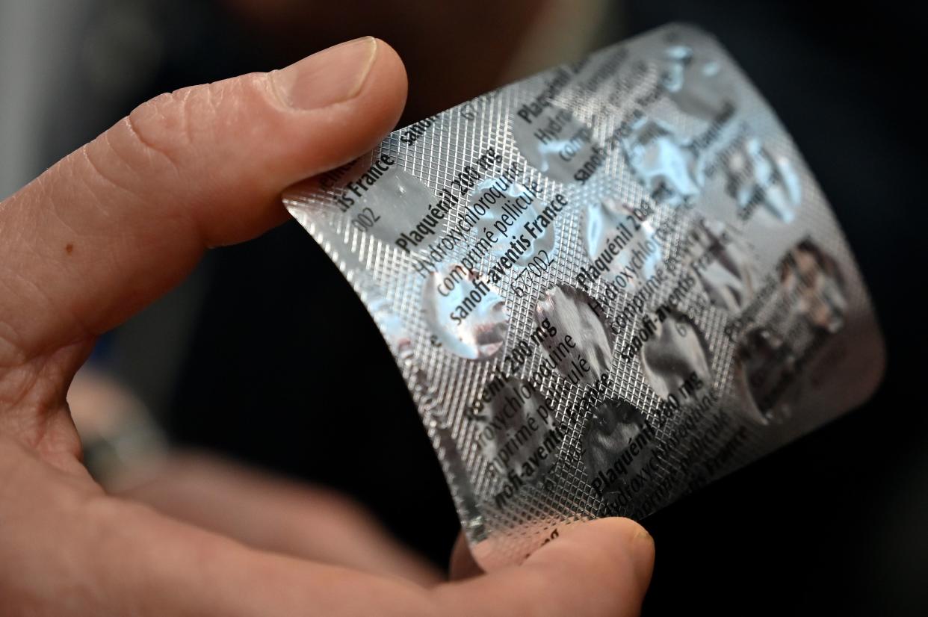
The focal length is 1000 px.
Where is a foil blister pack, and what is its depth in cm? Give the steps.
Position in the image: (599, 284)
Endpoints: (294, 214), (873, 317)
Apparent size = sqrt((873 - 294)^2 + (317 - 214)^2) = 588 px
Real size: about 8.6 cm
Depth = focal length * real size / apparent size = 1000 * 8.6 / 588 = 14.6 cm
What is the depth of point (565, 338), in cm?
13.8
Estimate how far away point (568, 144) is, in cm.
15.1
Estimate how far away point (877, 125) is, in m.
0.206
